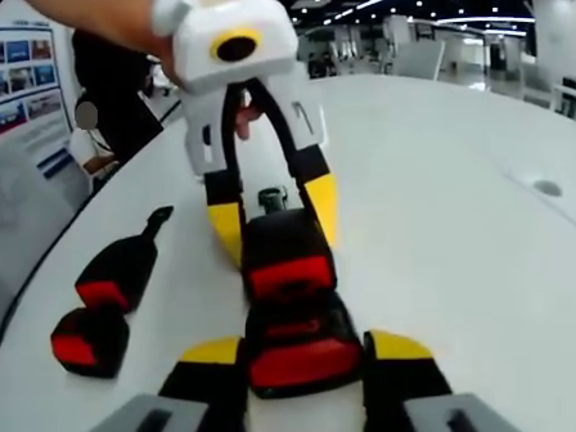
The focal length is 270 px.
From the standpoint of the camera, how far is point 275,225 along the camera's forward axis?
173mm

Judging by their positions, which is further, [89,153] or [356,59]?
[356,59]

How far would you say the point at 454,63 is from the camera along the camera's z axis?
424.7 centimetres

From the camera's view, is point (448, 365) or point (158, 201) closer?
point (448, 365)

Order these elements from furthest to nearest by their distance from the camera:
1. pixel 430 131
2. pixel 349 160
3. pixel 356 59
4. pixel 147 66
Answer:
pixel 356 59 → pixel 147 66 → pixel 430 131 → pixel 349 160

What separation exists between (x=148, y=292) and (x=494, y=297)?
23.5cm

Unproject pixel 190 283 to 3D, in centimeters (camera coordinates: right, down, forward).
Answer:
(-7.0, 4.9, 18.3)

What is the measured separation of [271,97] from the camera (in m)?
0.163

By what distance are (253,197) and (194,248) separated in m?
0.086

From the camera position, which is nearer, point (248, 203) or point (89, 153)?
point (248, 203)

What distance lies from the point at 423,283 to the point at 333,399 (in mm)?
87

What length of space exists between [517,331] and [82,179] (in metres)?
2.231

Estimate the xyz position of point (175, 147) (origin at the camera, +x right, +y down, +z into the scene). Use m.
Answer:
(-0.264, -0.161, 0.584)

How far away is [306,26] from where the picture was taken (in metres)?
5.216

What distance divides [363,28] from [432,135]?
20.775 ft

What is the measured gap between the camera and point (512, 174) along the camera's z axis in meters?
0.229

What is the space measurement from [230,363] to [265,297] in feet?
0.189

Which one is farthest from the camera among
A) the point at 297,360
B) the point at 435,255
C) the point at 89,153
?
the point at 89,153

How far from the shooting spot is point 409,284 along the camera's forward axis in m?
0.147

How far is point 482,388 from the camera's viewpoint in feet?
0.265

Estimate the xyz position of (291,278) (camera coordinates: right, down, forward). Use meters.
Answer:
(0.002, 0.033, 0.140)

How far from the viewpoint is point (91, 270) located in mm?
158

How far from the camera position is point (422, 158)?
29.4 cm
